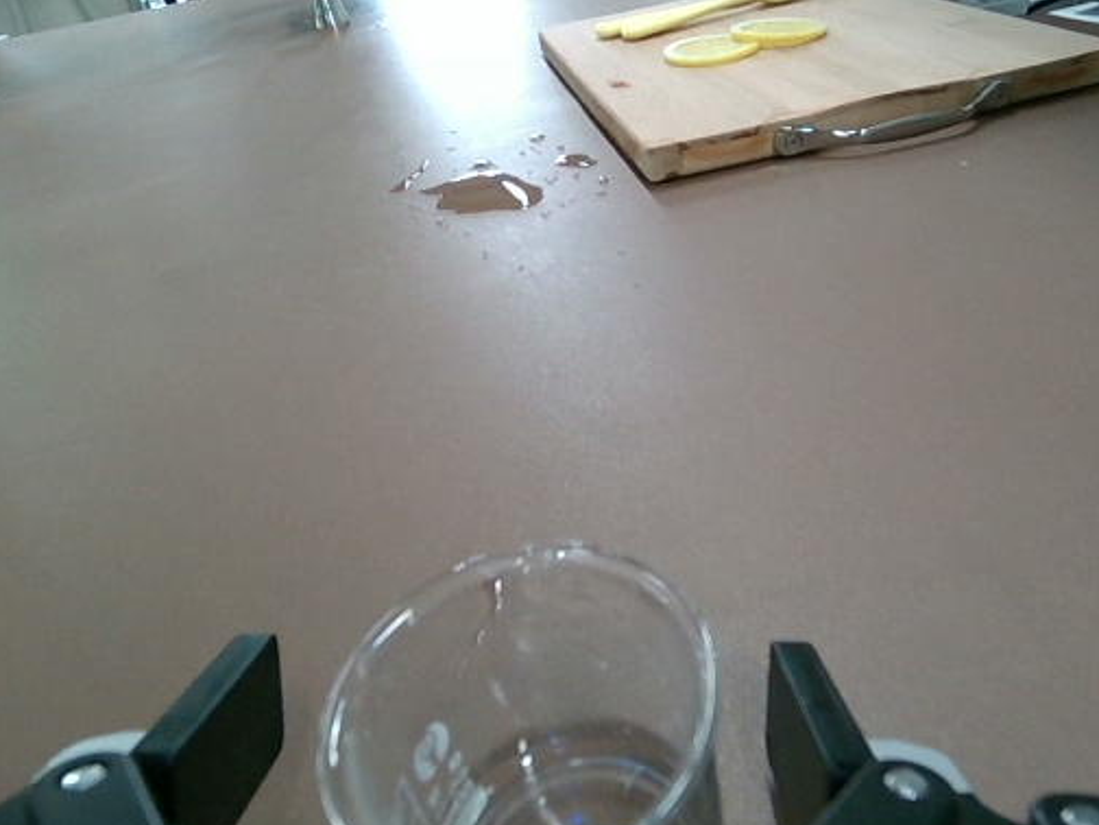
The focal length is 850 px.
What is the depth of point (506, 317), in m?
0.305
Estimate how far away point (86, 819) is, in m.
0.098
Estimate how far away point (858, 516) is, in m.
0.195
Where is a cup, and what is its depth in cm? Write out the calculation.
Position in the image: (517, 723)
Edge pixels: (328, 707), (716, 707)
Size in pixels = 716 - 328 = 388 px
Real size ≈ 7.5 cm
Depth = focal length · real size / size in pixels = 850 · 7.5 / 388 = 16.4 cm
